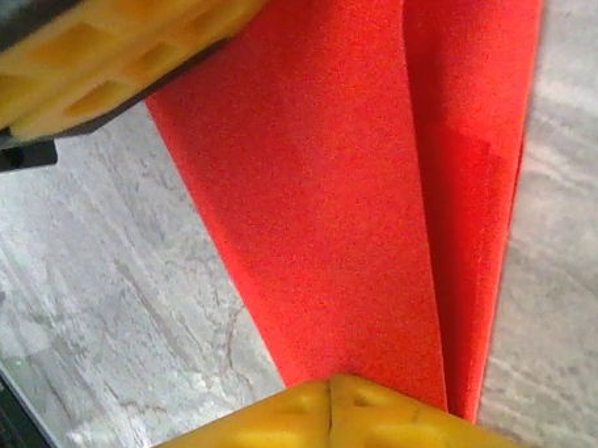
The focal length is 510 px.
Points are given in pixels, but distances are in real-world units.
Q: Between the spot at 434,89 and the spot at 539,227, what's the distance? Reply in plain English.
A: The distance separating the spot at 434,89 and the spot at 539,227 is roughly 22 millimeters.
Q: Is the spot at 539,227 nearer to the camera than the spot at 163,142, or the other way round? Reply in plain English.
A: For the spot at 163,142 versus the spot at 539,227, closer to the camera is the spot at 539,227.
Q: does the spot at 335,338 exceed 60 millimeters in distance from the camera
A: yes
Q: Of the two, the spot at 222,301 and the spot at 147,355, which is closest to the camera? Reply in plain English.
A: Between the spot at 222,301 and the spot at 147,355, the one more in the foreground is the spot at 222,301.
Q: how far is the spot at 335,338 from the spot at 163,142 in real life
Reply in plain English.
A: distance from the spot at 163,142 to the spot at 335,338 is roughly 65 millimeters
